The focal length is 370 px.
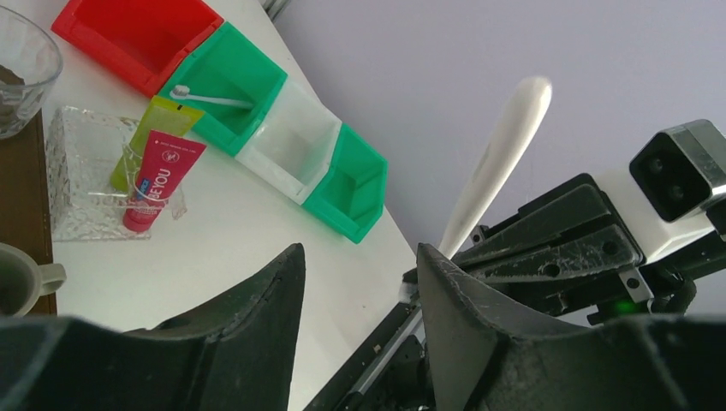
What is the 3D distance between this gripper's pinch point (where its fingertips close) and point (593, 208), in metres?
0.149

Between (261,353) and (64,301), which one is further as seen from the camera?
(64,301)

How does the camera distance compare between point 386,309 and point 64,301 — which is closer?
point 64,301

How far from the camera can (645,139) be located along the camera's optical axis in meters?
0.589

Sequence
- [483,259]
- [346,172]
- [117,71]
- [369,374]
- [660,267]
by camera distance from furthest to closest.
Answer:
[346,172], [369,374], [117,71], [660,267], [483,259]

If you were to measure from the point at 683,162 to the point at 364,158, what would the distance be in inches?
21.58

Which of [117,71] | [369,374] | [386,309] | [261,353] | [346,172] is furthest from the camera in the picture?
[346,172]

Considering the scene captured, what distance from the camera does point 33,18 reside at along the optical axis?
1.419 feet

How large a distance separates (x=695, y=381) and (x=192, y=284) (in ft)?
1.499

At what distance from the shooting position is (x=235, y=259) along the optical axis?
47.7 centimetres

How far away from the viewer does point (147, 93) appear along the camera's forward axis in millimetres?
462

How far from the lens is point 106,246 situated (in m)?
0.376

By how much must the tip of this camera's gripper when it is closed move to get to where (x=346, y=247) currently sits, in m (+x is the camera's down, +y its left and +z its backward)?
(0.054, 0.031, -0.491)

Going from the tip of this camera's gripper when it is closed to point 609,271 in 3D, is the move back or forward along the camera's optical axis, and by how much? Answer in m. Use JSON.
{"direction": "forward", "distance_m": 0.056}

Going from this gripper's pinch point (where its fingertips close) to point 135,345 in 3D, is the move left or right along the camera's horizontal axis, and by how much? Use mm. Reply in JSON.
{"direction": "left", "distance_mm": 25}

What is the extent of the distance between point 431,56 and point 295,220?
16.33 inches

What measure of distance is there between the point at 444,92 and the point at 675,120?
14.65 inches

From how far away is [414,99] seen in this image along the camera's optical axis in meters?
0.752

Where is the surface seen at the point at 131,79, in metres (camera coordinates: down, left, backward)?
(-0.158, 0.290, -0.453)

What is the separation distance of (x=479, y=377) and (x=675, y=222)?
201mm

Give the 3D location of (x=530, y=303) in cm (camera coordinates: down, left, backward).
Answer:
(6.1, -10.4, -23.0)

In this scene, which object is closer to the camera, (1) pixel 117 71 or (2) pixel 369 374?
(1) pixel 117 71

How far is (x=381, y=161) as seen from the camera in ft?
2.316

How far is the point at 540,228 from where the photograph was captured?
0.218m

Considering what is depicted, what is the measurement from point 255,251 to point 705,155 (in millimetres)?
461

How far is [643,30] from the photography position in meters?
0.553

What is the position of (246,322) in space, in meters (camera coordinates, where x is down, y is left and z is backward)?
(0.023, 0.024, -0.074)
